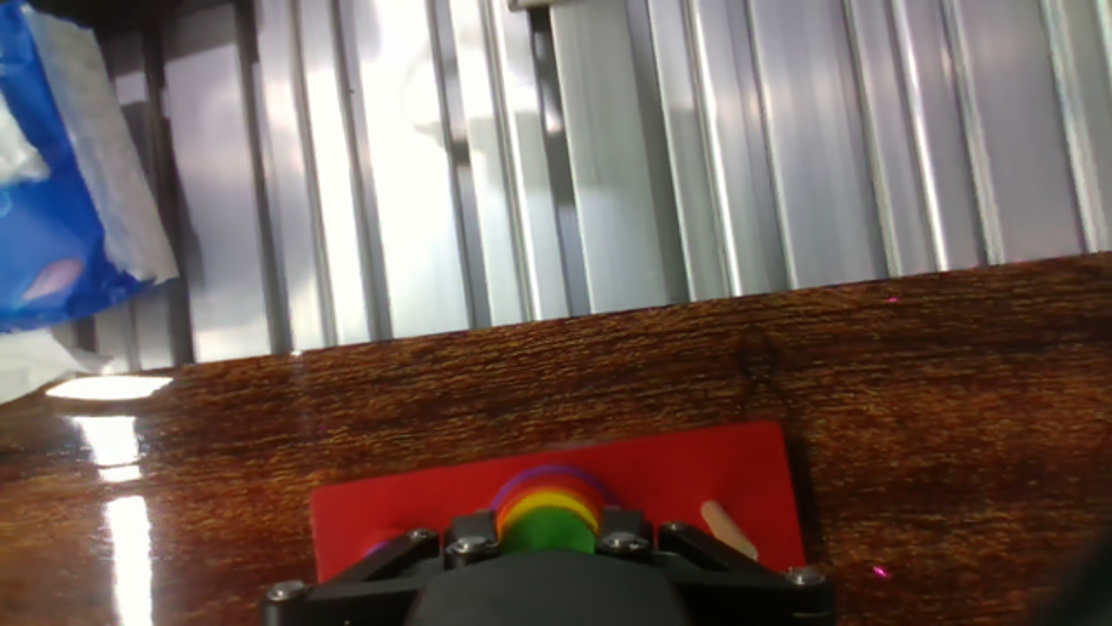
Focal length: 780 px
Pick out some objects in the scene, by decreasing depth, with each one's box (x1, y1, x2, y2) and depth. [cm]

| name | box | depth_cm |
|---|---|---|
| red wooden board | [311, 423, 804, 581] | 28.6 |
| blue plastic package | [0, 0, 162, 334] | 24.6 |

